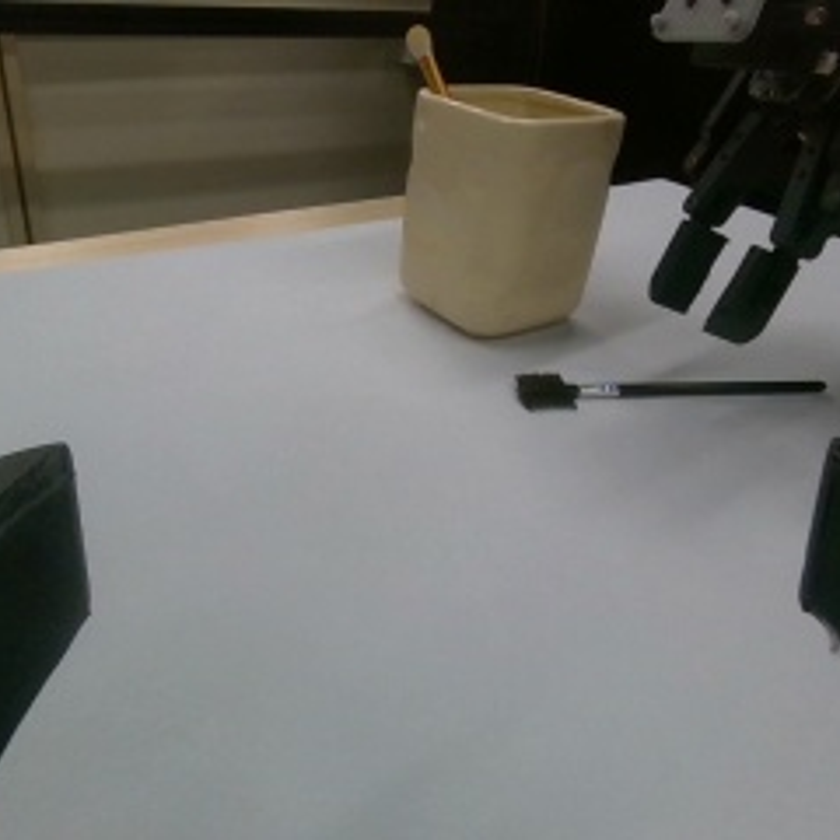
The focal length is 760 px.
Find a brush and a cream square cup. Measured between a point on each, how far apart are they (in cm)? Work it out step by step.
Brush: at (544, 393), depth ~ 34.5 cm
Cream square cup: at (512, 145), depth ~ 33.7 cm
Difference across the image ~ 11.1 cm
Depth difference = 34.5 - 33.7 = 0.8 cm
Straight-line distance = sqrt(difference across the image**2 + depth difference**2) = sqrt(11.1**2 + 0.8**2) = 11.1 cm
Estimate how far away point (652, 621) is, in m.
0.237
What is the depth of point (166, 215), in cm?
162.5
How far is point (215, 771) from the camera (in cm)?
18.4
